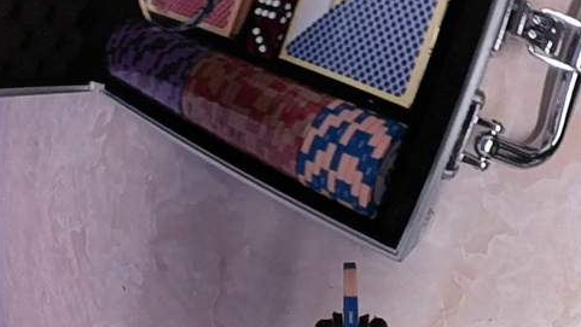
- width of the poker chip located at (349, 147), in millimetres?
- about 35 mm
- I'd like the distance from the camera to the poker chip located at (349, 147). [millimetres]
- about 156 mm
